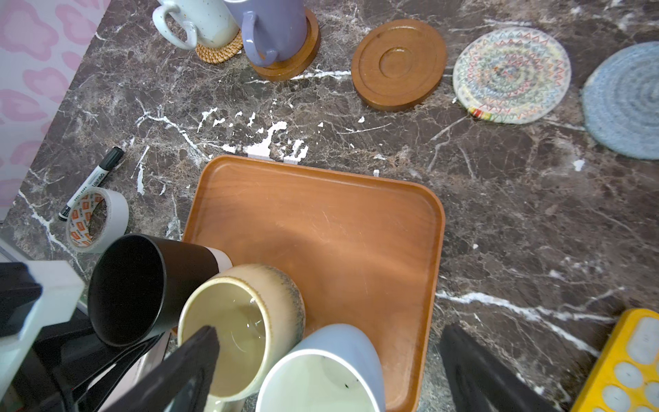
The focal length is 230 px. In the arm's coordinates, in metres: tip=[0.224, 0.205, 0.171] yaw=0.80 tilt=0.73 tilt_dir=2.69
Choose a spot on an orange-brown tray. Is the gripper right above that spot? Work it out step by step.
Orange-brown tray: at (351, 232)
Going straight down, the gripper lands at: (365, 290)
Gap right in the image ≈ -0.013 m
Gap up in the image ≈ 0.057 m
Image right, in the arm's axes = (cos(yaw), sin(yaw)) = (cos(0.80), sin(0.80)) = (0.697, 0.717)
Image up, in the arm's axes = (-sin(yaw), cos(yaw)) = (-0.717, 0.697)
Move = gap right · image right + gap up · image up = -0.013 · (0.697, 0.717) + 0.057 · (-0.717, 0.697) = (-0.050, 0.030) m
New position = tip + move = (0.224, 0.205) + (-0.050, 0.030) = (0.174, 0.235) m
Length of the move = √((-0.050)² + 0.030²) = 0.058 m
Lined up (within 0.02 m)? 0.058 ≥ 0.02, so no
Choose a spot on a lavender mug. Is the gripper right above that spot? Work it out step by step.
Lavender mug: at (271, 22)
Going straight down, the gripper lands at: (365, 290)
Gap right in the image ≈ -0.090 m
Gap up in the image ≈ 0.279 m
Image right, in the arm's axes = (cos(yaw), sin(yaw)) = (cos(0.80), sin(0.80)) = (0.697, 0.717)
Image up, in the arm's axes = (-sin(yaw), cos(yaw)) = (-0.717, 0.697)
Move = gap right · image right + gap up · image up = -0.090 · (0.697, 0.717) + 0.279 · (-0.717, 0.697) = (-0.263, 0.130) m
New position = tip + move = (0.224, 0.205) + (-0.263, 0.130) = (-0.039, 0.335) m
Length of the move = √((-0.263)² + 0.130²) = 0.293 m
Lined up (within 0.02 m)? 0.293 ≥ 0.02, so no
